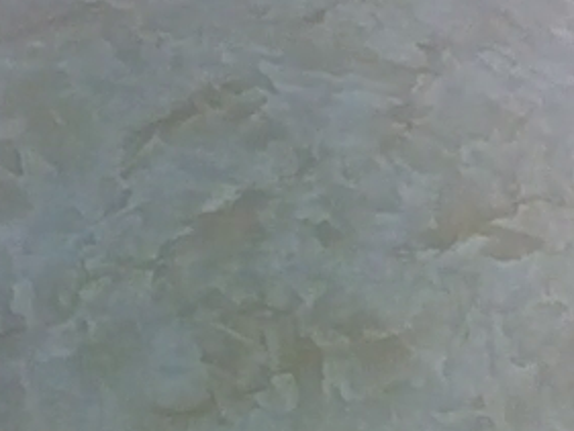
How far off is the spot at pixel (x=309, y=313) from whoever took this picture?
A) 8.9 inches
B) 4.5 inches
A) 8.9 inches
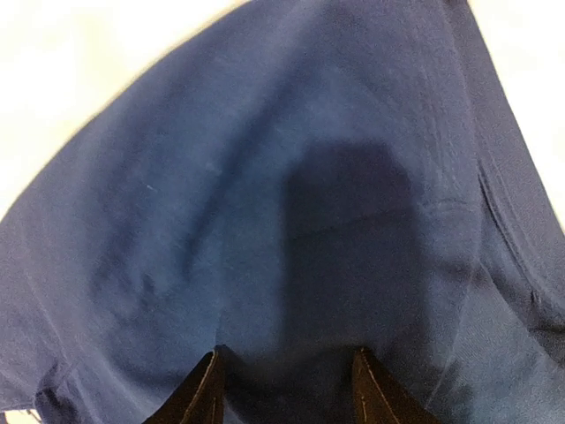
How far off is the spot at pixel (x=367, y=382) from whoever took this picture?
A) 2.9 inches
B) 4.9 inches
A) 2.9 inches
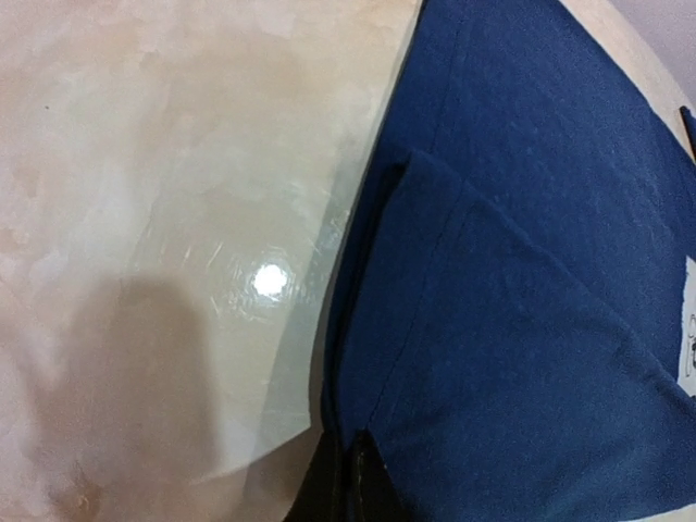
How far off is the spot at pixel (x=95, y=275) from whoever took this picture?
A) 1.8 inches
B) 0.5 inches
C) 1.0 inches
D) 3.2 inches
D) 3.2 inches
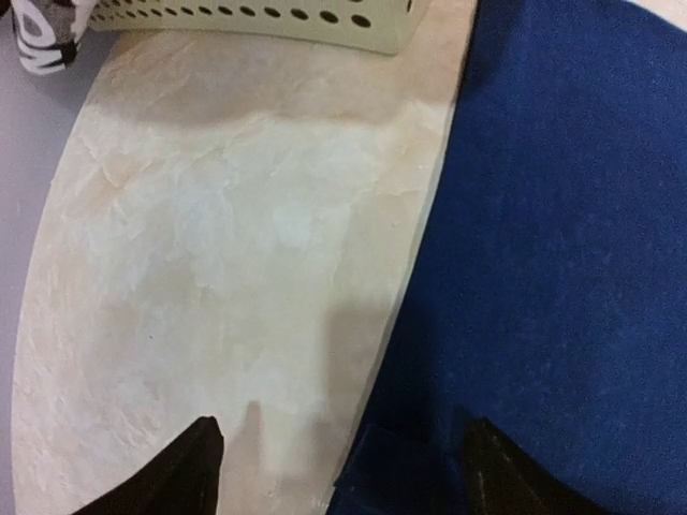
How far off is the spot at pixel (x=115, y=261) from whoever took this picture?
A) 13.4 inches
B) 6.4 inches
B) 6.4 inches
